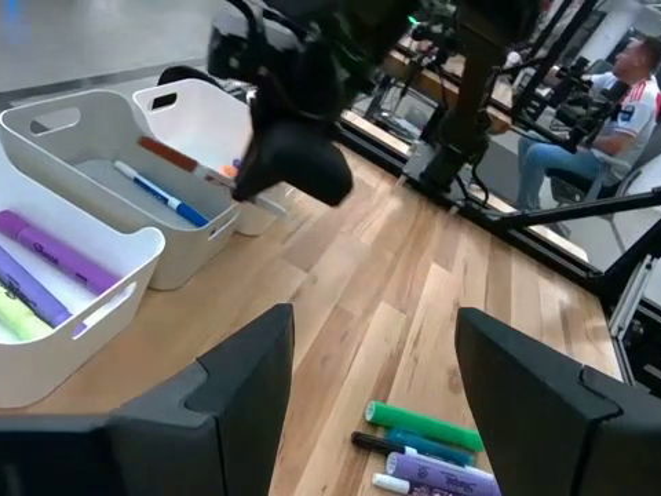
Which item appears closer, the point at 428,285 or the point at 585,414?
the point at 585,414

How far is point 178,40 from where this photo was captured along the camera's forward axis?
124.94 inches

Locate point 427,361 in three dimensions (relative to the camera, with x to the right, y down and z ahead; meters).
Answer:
(0.105, 0.123, 0.479)

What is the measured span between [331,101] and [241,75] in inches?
2.53

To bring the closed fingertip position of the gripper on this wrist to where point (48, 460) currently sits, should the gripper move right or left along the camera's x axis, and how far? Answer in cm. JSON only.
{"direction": "left", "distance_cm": 3.5}

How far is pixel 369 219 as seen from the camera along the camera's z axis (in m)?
0.658

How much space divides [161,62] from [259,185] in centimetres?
281.8

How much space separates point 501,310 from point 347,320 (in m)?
0.264

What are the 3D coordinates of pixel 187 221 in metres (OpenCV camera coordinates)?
(-0.154, -0.029, 0.487)

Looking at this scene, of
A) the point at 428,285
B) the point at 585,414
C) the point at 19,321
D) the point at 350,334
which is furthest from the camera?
the point at 428,285

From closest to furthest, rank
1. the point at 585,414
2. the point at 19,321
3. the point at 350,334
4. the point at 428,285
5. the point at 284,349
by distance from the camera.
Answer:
the point at 585,414 → the point at 284,349 → the point at 19,321 → the point at 350,334 → the point at 428,285

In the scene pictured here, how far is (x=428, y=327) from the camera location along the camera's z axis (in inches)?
20.62

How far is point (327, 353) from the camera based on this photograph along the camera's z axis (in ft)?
1.408

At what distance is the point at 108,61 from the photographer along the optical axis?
8.210 ft

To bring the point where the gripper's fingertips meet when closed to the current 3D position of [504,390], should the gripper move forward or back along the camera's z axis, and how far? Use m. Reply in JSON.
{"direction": "back", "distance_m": 0.028}

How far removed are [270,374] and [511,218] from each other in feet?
2.571

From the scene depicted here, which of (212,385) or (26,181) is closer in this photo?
(212,385)

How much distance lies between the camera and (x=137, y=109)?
47.3cm

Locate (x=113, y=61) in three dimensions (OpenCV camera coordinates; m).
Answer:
(-1.219, -1.049, 2.533)

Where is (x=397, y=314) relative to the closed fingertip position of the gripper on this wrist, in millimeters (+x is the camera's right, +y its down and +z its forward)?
(65, 58, 408)

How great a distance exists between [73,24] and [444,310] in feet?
9.997

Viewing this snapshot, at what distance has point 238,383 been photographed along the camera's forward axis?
0.066m

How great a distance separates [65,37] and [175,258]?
277.6cm

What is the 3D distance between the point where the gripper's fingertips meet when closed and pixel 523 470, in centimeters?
4.3

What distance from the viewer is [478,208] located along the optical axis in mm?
796

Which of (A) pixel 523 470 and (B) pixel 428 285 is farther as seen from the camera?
(B) pixel 428 285

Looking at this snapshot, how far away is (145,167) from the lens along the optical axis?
0.498 metres
